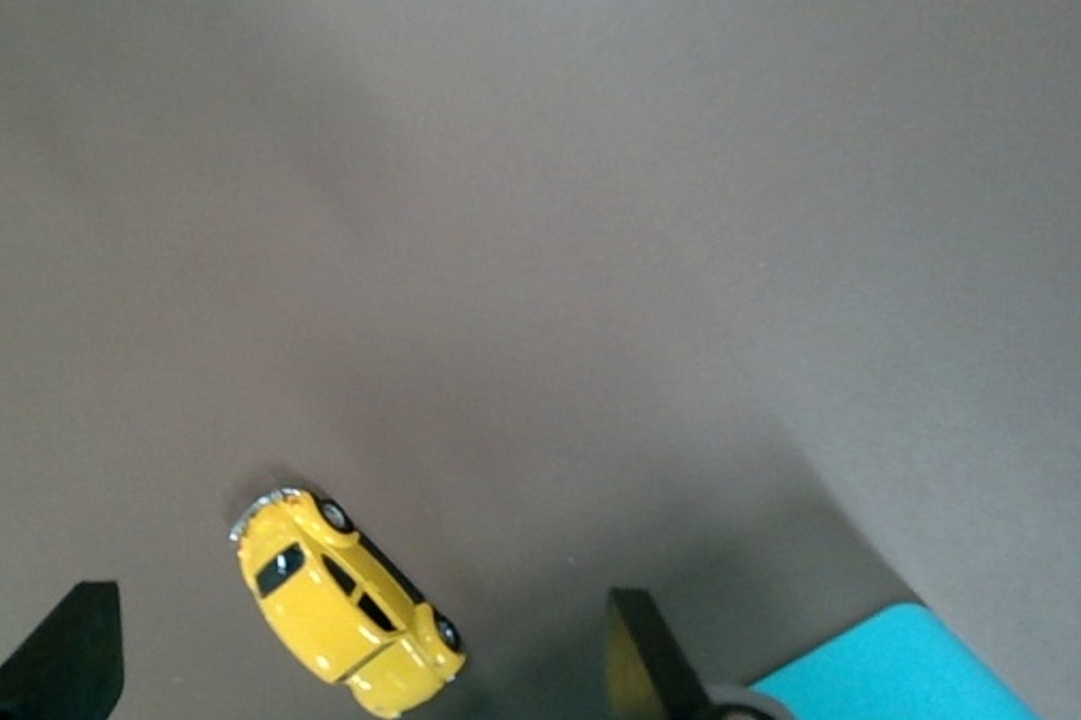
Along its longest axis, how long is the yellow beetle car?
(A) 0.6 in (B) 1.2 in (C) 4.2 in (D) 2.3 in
(C) 4.2 in

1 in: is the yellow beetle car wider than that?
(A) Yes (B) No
(A) Yes

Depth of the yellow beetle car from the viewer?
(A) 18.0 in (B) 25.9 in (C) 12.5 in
(C) 12.5 in

